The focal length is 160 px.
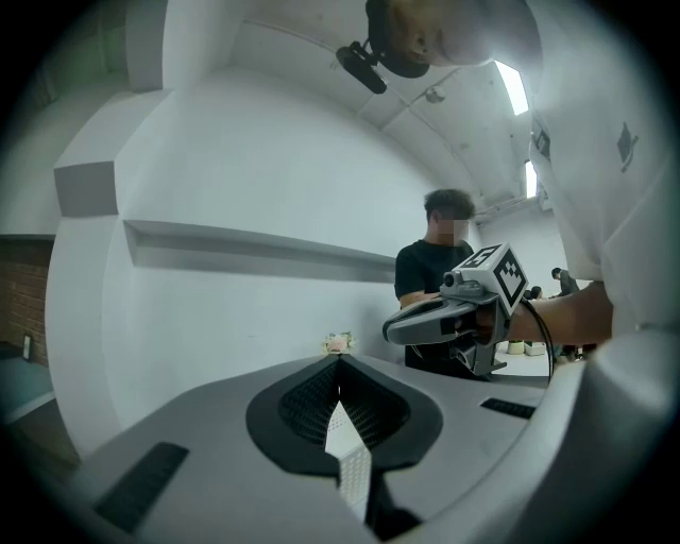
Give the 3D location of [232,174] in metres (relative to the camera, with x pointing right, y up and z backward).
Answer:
(-0.501, 0.457, -0.592)

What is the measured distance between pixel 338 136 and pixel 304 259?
1.007 metres

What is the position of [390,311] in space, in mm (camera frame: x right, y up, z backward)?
(382, -297, -1172)

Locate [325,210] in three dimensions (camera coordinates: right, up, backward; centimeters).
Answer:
(-7.9, 33.5, -82.9)

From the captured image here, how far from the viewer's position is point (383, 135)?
4.647 feet

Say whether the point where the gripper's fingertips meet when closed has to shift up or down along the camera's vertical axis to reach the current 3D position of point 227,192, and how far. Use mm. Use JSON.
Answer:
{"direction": "up", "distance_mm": 405}

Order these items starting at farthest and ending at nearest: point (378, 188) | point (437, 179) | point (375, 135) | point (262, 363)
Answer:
1. point (437, 179)
2. point (375, 135)
3. point (378, 188)
4. point (262, 363)

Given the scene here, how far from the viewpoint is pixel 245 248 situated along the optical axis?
28.71 inches

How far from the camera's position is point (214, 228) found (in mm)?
553

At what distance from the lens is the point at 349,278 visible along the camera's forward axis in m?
1.020

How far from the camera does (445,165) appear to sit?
1.901 meters

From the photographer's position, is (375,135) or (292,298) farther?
(375,135)

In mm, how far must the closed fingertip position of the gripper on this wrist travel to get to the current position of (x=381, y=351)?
1129

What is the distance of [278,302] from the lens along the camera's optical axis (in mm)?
776

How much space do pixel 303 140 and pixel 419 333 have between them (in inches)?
46.39

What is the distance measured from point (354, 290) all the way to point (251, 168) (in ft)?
2.968

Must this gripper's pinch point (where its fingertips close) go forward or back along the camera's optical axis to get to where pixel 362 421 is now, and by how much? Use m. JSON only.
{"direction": "back", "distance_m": 0.034}

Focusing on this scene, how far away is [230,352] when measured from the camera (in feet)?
2.014

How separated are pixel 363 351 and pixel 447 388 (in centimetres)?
105.1

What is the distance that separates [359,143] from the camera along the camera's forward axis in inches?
44.68

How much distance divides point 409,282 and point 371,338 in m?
0.525

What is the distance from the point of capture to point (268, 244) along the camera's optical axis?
2.524 ft

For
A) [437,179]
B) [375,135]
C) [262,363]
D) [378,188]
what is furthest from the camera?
[437,179]

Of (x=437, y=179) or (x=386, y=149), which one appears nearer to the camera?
(x=386, y=149)

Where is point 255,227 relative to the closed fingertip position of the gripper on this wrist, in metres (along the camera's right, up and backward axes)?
(-0.370, 0.246, -0.515)

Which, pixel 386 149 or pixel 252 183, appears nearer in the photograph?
pixel 252 183

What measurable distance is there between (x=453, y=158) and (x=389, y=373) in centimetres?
291.2
